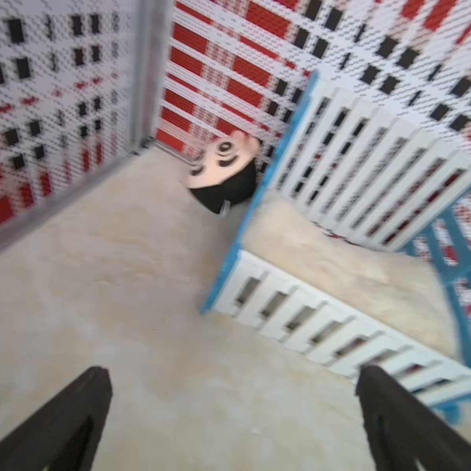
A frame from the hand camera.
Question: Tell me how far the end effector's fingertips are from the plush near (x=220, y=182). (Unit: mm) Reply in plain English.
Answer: Around 304 mm to the plush near (x=220, y=182).

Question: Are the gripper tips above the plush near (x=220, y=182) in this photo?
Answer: No.

